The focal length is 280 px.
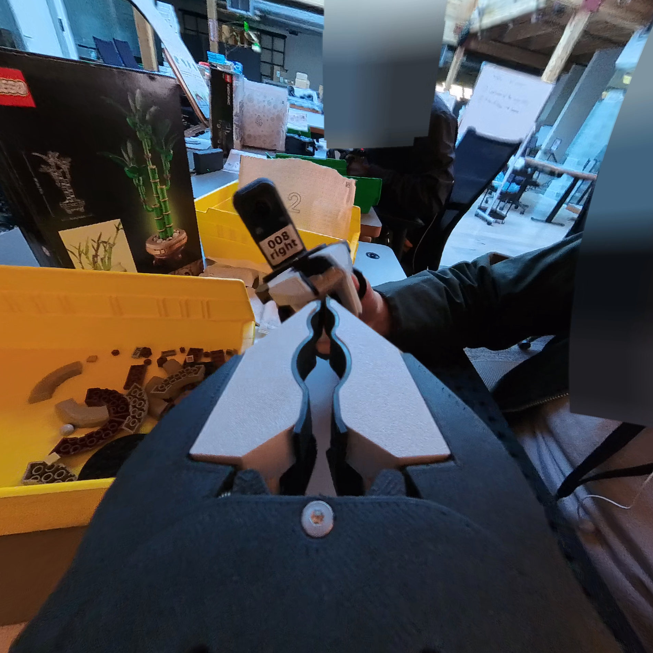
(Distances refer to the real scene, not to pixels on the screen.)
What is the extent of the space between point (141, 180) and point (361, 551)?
439 millimetres

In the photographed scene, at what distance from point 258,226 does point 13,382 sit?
29.7 cm

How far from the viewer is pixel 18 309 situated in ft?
0.94

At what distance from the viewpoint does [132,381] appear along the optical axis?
0.987ft

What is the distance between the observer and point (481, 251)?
2.97 meters

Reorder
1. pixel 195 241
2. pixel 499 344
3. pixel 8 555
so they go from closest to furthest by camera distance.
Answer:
pixel 8 555 < pixel 499 344 < pixel 195 241

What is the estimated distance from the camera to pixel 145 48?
14.863 feet

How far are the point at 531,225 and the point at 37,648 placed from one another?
5.37 metres

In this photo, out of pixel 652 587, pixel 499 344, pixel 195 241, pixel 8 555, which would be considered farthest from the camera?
pixel 195 241

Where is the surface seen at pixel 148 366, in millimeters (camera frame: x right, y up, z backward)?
(-209, -46, -324)

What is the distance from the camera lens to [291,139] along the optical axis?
1119mm

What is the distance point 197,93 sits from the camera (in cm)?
103.6

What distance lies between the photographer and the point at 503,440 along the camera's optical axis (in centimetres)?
30.9

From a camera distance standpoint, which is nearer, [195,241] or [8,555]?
[8,555]

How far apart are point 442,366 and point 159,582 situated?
0.39 m

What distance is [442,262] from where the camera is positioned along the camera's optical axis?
2556 millimetres

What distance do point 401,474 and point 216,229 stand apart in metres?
0.51

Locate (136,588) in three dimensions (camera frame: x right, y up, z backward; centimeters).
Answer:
(-2.9, -4.0, -4.2)

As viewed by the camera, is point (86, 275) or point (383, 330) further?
point (383, 330)

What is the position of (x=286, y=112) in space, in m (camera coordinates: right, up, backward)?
(-0.191, 1.020, -1.314)

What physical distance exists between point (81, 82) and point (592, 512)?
65.4 centimetres

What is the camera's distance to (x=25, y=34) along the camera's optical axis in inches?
152.89

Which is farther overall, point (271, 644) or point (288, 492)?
point (288, 492)
